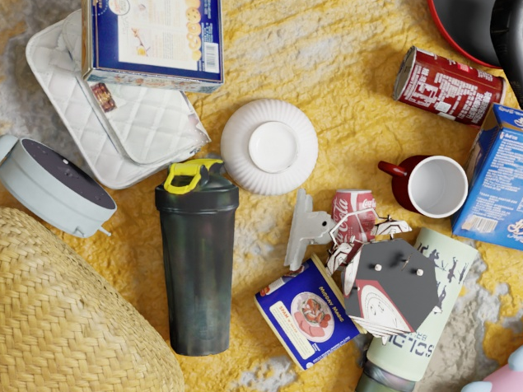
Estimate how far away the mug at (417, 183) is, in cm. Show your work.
Endpoints: (378, 168), (463, 169)
Physical size ≈ 10.3 cm
Size in pixels = √((463 − 378)² + (169 − 168)²) = 85 px
Focal length ≈ 760 px
Distance = focal length × physical size / size in pixels = 760 × 10.3 / 85 = 92.1 cm
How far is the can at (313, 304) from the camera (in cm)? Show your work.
Endpoints: (282, 276), (333, 351)
Physical size ≈ 11.1 cm
Size in pixels = √((333 − 282)² + (351 − 276)²) = 91 px
Distance = focal length × physical size / size in pixels = 760 × 11.1 / 91 = 92.7 cm
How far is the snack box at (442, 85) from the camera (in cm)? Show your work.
Endpoints: (399, 66), (500, 102)
Physical size ≈ 13.0 cm
Size in pixels = √((500 − 399)² + (102 − 66)²) = 107 px
Distance = focal length × physical size / size in pixels = 760 × 13.0 / 107 = 92.3 cm
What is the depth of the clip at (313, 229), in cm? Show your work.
Endpoints: (304, 189), (290, 270)
Physical size ≈ 9.7 cm
Size in pixels = √((304 − 290)² + (270 − 189)²) = 82 px
Distance = focal length × physical size / size in pixels = 760 × 9.7 / 82 = 89.9 cm
